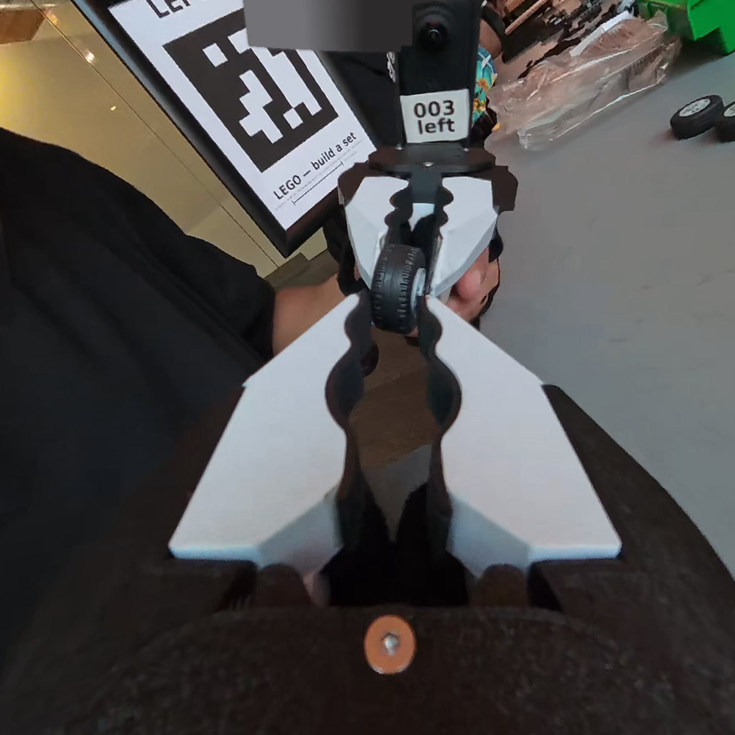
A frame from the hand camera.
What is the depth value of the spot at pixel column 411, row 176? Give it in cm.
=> approximately 23.0 cm
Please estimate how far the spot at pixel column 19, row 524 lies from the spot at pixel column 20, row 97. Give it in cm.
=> approximately 333.5 cm
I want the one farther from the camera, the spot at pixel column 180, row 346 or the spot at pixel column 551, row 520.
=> the spot at pixel column 180, row 346
